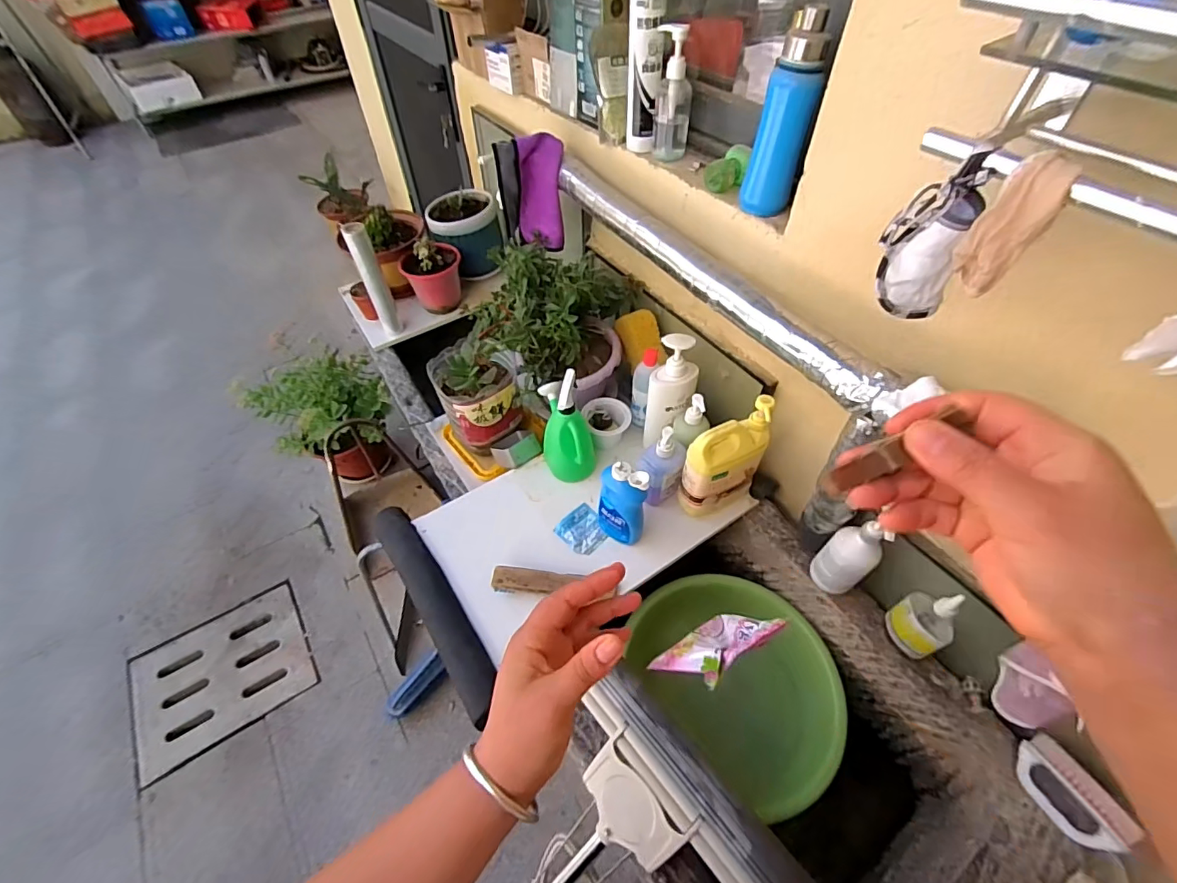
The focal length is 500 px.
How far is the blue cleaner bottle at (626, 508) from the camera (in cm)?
87.8
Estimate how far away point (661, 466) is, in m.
0.903
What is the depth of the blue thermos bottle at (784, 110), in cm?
70.9
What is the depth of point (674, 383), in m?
0.939
